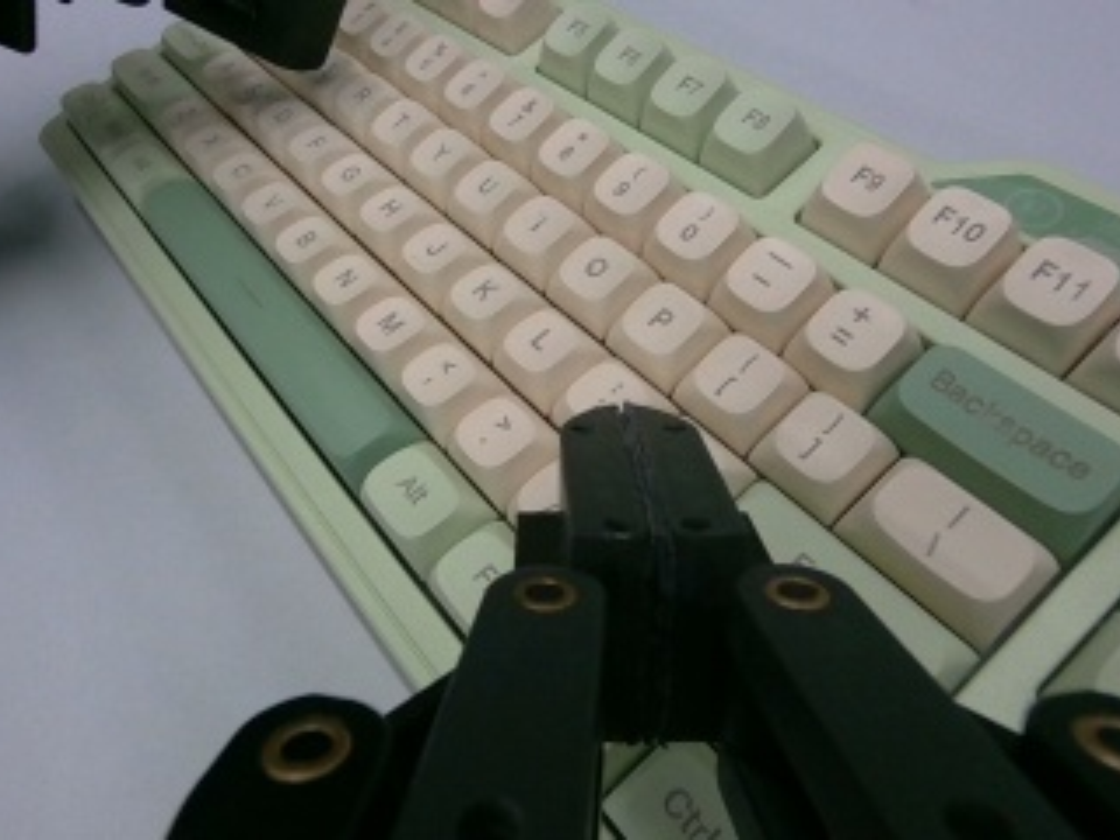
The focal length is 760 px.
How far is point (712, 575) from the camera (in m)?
0.07
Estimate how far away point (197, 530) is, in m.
0.18
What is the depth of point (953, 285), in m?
0.13
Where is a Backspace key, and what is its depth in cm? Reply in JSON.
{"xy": [1009, 449], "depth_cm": 11.5}
